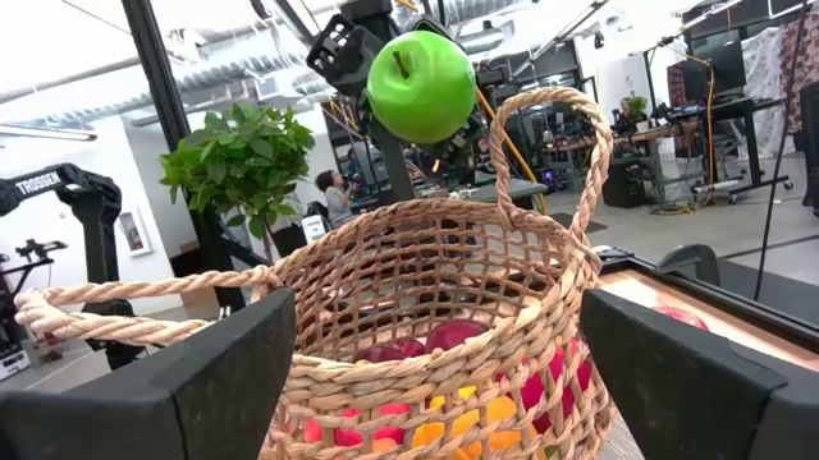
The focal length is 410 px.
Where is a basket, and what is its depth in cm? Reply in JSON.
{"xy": [433, 261], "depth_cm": 47.2}
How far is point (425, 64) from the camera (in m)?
0.309
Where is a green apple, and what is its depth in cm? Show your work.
Position in the image: (422, 72)
Endpoints: (383, 125), (459, 49)
Size in the image = sqrt((459 - 383)^2 + (125 - 49)^2) = 107 px
Actual size ≈ 8.3 cm
Distance from the camera = focal length * actual size / size in the image = 410 * 8.3 / 107 = 31.8 cm
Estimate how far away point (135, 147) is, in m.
5.062
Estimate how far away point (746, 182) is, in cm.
376.1
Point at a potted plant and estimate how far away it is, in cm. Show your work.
Position in the image: (234, 166)
Endpoints: (215, 208), (274, 108)
Size in the image = sqrt((274 - 215)^2 + (208 - 108)^2) = 116 px
Actual size ≈ 17.7 cm
Distance from the camera = focal length * actual size / size in the image = 410 * 17.7 / 116 = 62.6 cm
